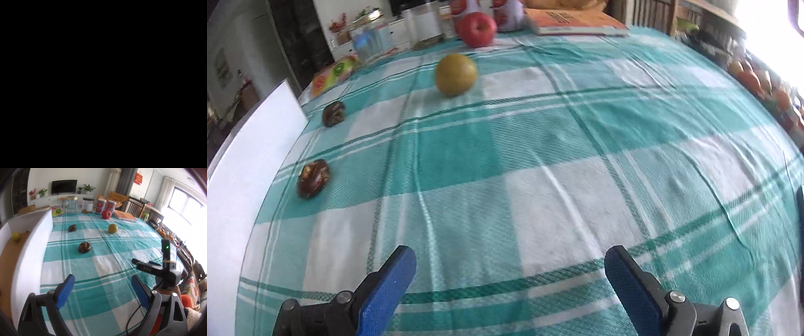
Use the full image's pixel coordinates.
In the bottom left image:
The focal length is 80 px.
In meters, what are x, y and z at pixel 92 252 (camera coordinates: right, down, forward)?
(-0.035, -0.003, 0.284)

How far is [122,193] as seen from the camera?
2030mm

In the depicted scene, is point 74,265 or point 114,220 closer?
point 74,265

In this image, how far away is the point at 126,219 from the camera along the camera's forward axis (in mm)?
597

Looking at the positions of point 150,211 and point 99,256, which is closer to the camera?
point 99,256

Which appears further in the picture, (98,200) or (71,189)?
(71,189)

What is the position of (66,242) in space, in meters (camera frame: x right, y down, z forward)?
(-0.143, -0.045, 0.292)

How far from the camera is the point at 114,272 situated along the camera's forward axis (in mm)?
246

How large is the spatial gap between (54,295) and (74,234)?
1.020 feet

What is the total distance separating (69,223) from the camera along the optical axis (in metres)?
0.40

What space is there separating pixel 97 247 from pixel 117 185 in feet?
9.70

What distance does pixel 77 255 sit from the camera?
0.26m

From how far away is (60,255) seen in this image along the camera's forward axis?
242 millimetres

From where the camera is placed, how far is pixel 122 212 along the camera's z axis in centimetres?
67.5

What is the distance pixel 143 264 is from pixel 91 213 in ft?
1.71

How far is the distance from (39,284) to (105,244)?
0.911 feet

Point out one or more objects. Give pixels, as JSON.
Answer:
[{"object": "white box", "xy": [32, 240]}]

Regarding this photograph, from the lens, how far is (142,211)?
5.711 ft
